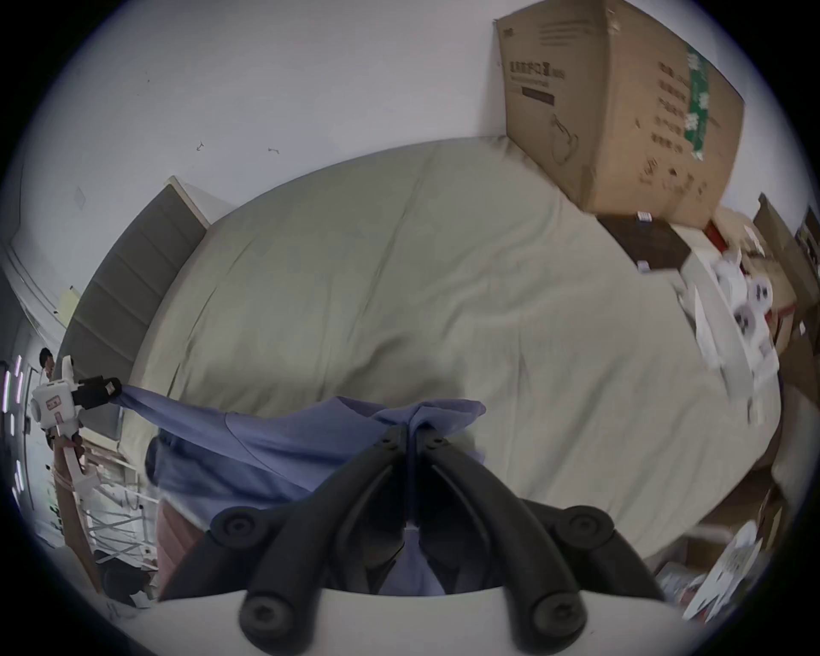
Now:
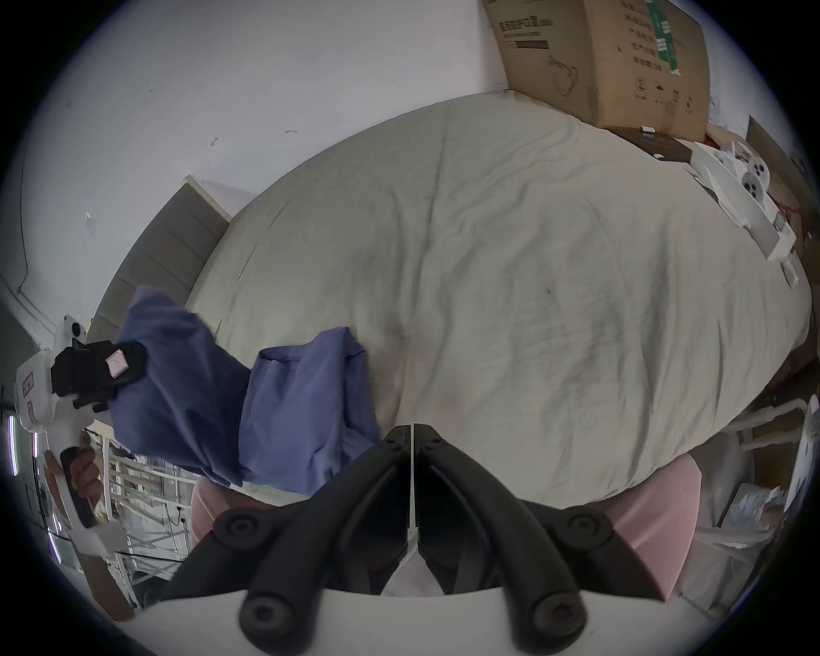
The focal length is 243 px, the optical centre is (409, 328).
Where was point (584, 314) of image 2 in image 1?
hidden
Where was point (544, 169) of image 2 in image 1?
[490, 286]
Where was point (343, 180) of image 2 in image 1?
[300, 236]
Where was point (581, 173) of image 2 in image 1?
[532, 296]
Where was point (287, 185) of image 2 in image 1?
[259, 213]
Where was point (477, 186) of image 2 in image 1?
[408, 302]
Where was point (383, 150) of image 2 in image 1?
[347, 204]
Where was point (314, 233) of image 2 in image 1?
[259, 306]
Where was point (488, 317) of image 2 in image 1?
hidden
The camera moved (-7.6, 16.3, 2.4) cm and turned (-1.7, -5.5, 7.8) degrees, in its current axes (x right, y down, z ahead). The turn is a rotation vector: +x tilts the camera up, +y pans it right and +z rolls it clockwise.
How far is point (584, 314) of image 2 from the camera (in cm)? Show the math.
Same point in image 1: hidden, so can't triangulate
Estimated depth ~ 18.4 cm
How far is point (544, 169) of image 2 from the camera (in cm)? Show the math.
Same point in image 1: (490, 286)
Lens distortion: too large to triangulate
Estimated depth ~ 28.8 cm
